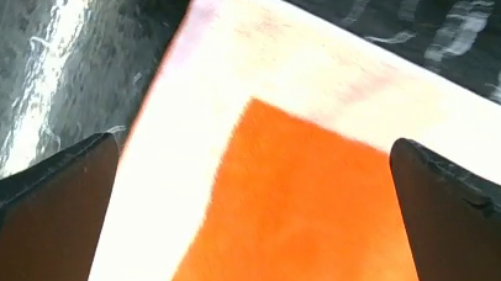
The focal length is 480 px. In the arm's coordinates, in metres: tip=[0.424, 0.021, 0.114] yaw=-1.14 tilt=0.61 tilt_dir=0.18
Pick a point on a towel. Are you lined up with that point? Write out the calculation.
Towel: at (253, 256)
Going straight down, the gripper lands at: (221, 70)
Gap right in the image ≈ 0.018 m
Gap up in the image ≈ -0.115 m
Image right, in the arm's axes = (cos(yaw), sin(yaw)) = (cos(-1.14), sin(-1.14)) = (0.418, -0.909)
Image up, in the arm's axes = (-sin(yaw), cos(yaw)) = (0.909, 0.418)
Move = gap right · image right + gap up · image up = 0.018 · (0.418, -0.909) + (-0.115) · (0.909, 0.418) = (-0.097, -0.064) m
Target = tip + move = (0.424, 0.021) + (-0.097, -0.064) = (0.327, -0.043) m
Distance to move = √((-0.097)² + (-0.064)²) = 0.116 m
Lined up (within 0.02 m)? 0.116 ≥ 0.02, so no
